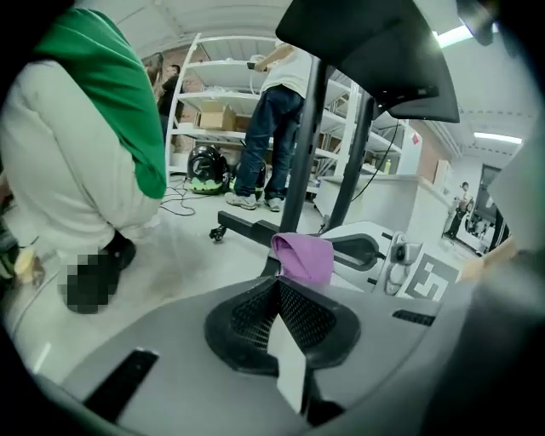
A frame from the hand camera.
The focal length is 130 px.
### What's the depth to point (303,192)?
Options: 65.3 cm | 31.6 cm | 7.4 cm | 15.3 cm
31.6 cm

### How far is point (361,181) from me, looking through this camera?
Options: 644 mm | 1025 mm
644 mm

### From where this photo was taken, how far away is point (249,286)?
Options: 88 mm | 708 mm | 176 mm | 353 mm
88 mm

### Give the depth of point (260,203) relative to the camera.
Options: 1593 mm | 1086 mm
1086 mm

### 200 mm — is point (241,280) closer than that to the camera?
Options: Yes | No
No

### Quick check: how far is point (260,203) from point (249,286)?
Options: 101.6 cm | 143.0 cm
101.6 cm

